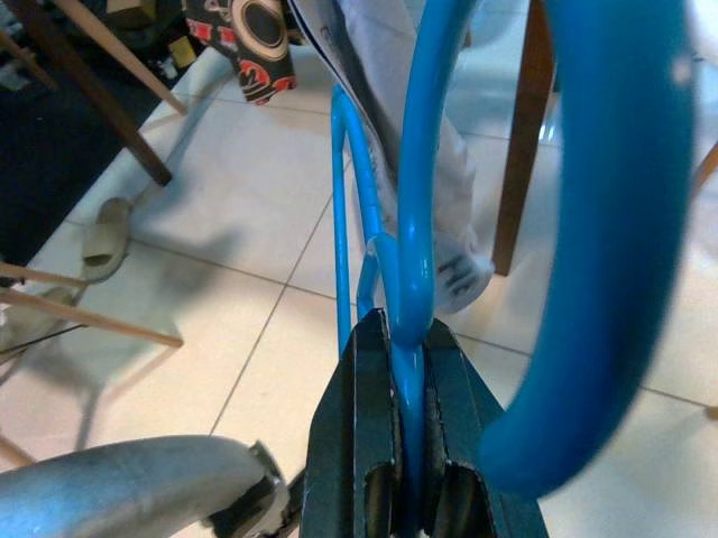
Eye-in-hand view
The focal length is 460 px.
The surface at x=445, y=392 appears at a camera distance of 7cm.
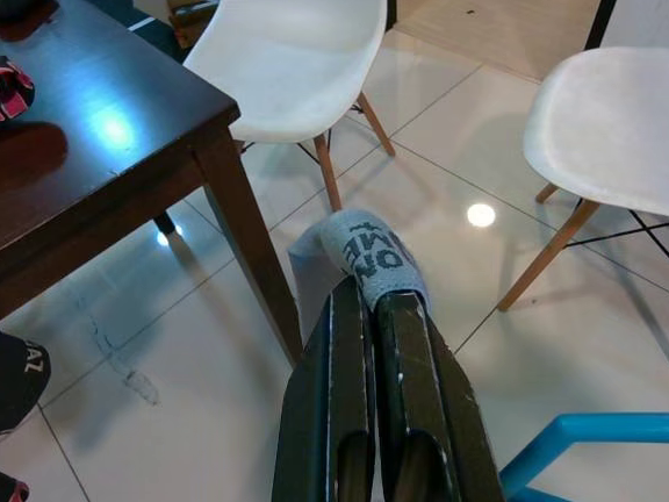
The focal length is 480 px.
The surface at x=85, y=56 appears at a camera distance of 52cm.
